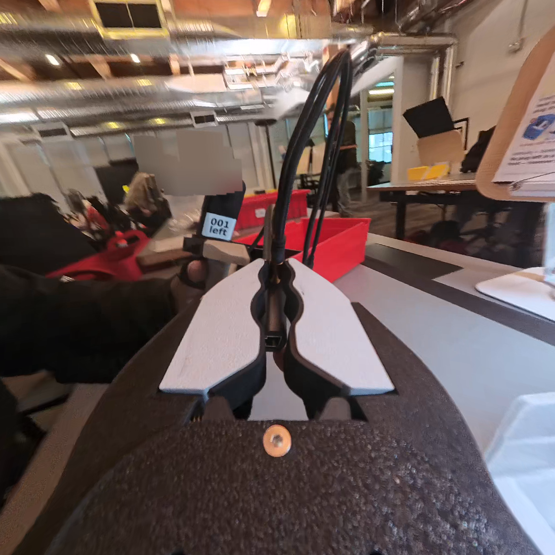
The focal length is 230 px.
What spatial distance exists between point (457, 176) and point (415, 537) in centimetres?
246.8

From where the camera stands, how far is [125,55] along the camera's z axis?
2.79 metres

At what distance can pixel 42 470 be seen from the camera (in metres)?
0.22

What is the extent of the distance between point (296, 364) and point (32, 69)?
22.488ft

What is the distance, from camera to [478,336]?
297 millimetres

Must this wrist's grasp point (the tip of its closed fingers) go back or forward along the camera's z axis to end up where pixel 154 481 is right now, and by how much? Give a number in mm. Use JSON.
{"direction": "back", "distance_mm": 100}

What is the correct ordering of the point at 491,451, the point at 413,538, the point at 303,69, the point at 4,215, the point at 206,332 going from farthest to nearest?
the point at 303,69
the point at 4,215
the point at 491,451
the point at 206,332
the point at 413,538

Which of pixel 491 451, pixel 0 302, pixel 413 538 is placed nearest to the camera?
pixel 413 538

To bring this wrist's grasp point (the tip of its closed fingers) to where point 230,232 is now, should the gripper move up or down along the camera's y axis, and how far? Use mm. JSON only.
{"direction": "up", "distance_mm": 51}

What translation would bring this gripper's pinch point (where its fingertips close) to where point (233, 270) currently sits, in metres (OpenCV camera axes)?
(-0.036, 0.003, 0.049)

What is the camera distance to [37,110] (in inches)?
173.40

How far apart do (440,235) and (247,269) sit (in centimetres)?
230.1

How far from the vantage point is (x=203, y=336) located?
7.9cm

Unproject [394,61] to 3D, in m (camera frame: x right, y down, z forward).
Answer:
(2.078, -3.835, 4.127)

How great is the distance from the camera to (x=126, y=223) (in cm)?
400.2

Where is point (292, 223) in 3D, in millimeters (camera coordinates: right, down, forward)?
(41, -151, 649)

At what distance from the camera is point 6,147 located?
195.42 inches

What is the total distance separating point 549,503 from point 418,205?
5.43 meters

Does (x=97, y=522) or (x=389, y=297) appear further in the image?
(x=389, y=297)

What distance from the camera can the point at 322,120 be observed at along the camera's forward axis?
14.966 ft

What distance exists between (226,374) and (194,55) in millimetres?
4350

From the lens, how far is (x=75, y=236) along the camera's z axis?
104.4 cm

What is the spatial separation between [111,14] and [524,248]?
4316 mm

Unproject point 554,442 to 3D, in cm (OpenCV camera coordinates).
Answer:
(14.5, 8.6, 12.2)

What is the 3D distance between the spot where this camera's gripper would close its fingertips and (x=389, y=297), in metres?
0.34

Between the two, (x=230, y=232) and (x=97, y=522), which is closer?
(x=97, y=522)

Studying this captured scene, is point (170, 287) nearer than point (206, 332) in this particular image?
No
